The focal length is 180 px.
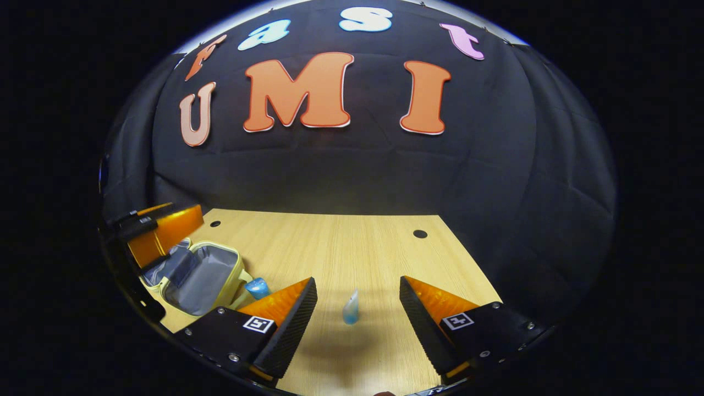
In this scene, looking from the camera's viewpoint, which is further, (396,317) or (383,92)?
(383,92)

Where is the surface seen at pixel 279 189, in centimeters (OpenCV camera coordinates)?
(-28.2, -5.9, 63.6)

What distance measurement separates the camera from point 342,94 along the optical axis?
43.8cm

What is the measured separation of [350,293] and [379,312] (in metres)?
0.083

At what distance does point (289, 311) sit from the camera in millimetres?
88

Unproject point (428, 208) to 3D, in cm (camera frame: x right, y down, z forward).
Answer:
(30.9, 2.4, 67.8)

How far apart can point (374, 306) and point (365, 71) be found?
27.69 inches

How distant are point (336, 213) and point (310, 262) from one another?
290 millimetres

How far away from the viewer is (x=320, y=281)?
0.383 metres

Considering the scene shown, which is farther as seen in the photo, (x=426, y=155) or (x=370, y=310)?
(x=426, y=155)

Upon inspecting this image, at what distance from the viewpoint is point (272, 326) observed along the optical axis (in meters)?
0.065

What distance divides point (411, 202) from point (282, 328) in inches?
25.81

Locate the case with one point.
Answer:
(201, 278)

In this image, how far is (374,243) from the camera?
528 millimetres

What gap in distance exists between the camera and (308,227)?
0.610m

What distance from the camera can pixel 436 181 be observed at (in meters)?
0.609

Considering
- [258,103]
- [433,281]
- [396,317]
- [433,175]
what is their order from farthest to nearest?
[433,175] > [258,103] > [433,281] > [396,317]

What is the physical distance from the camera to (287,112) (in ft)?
1.520
